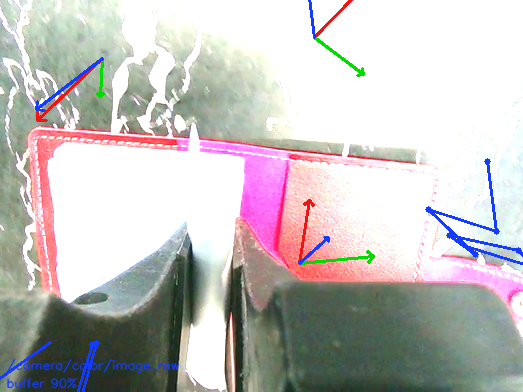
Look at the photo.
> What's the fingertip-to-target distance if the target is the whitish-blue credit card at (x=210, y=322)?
~3.5 centimeters.
